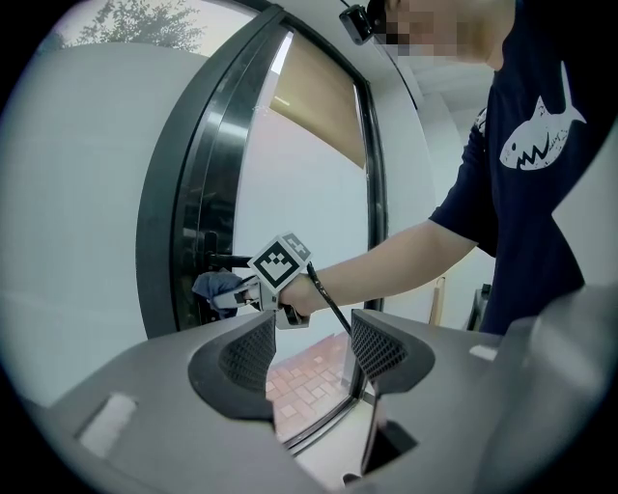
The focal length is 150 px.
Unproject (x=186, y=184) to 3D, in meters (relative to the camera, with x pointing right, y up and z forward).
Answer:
(-0.235, 0.113, 0.218)

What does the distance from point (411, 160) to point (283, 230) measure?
2.794 feet

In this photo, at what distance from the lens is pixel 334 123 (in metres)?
0.561

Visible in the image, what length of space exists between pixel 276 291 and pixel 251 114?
0.486m

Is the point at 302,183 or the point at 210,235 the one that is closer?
the point at 210,235

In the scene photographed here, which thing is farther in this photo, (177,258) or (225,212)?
(225,212)

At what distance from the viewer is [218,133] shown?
272mm

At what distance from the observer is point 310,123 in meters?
0.476

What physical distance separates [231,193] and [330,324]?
593 millimetres

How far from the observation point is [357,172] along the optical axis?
2.307 feet

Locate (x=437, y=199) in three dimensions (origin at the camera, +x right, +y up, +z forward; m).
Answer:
(0.685, 0.240, 0.620)

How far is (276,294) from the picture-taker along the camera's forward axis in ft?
0.706

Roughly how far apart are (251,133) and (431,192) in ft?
2.849

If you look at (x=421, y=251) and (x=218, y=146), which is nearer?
(x=421, y=251)

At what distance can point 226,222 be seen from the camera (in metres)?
0.306

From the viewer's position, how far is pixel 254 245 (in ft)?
1.201

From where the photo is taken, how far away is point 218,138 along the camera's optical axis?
10.82 inches
